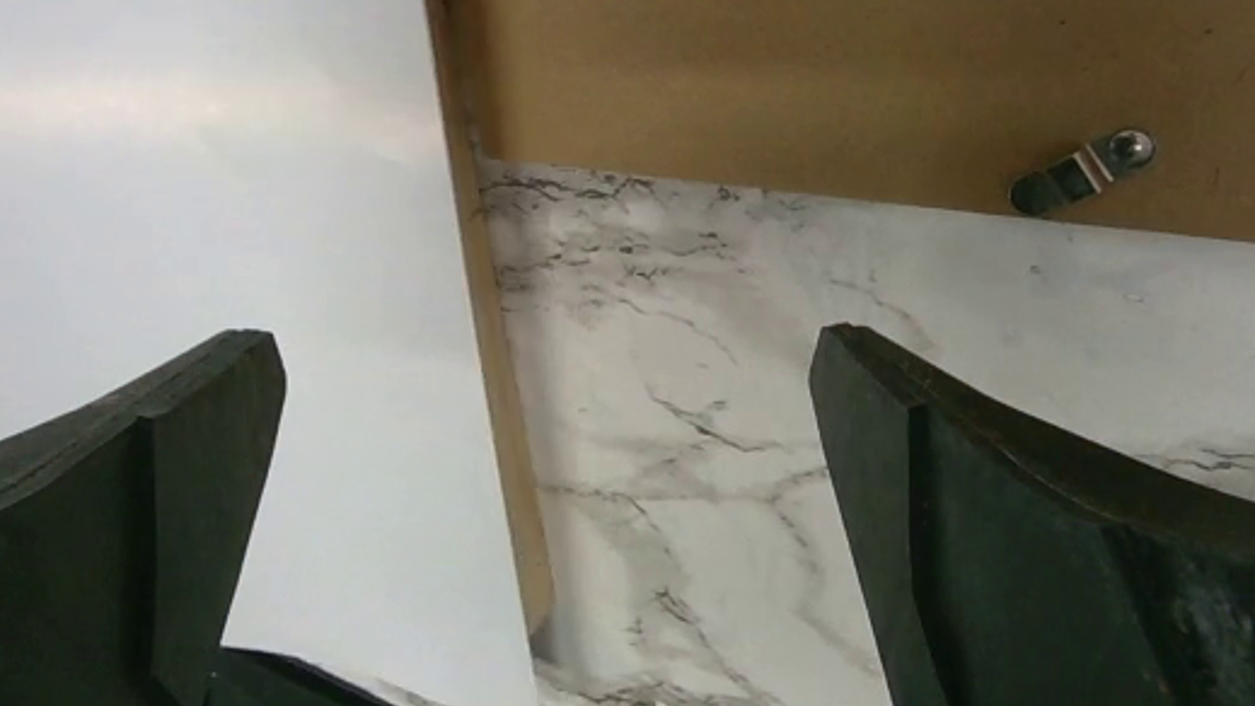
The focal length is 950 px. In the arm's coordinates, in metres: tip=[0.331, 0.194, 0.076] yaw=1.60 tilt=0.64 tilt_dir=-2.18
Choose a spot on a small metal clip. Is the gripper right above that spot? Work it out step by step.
Small metal clip: at (1118, 155)
Going straight down, the gripper lands at: (703, 194)
Offset right in the image: about 0.071 m
Offset up in the image: about 0.025 m
Image right, in the arm's axes = (cos(yaw), sin(yaw)) = (cos(1.60), sin(1.60)) = (-0.029, 1.000)
Image up, in the arm's axes = (-sin(yaw), cos(yaw)) = (-1.000, -0.029)
Move = offset right * image right + offset up * image up = 0.071 * (-0.029, 1.000) + 0.025 * (-1.000, -0.029) = (-0.027, 0.070) m
Target = tip + move = (0.331, 0.194) + (-0.027, 0.070) = (0.304, 0.264) m
Length of the move = sqrt((-0.027)^2 + 0.070^2) = 0.075 m
Lined up (within 0.02 m)? 0.075 >= 0.02, so no
